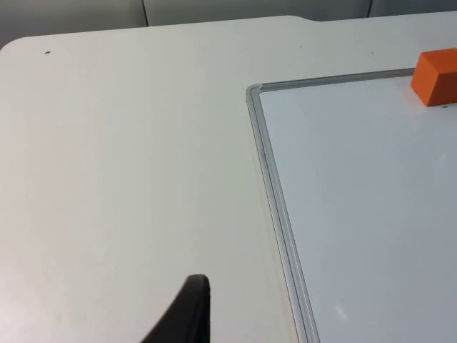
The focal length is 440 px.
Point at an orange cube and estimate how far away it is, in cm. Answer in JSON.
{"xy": [435, 75], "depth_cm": 53.3}
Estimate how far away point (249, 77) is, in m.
0.638
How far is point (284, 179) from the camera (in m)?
0.500
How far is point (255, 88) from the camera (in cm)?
61.3
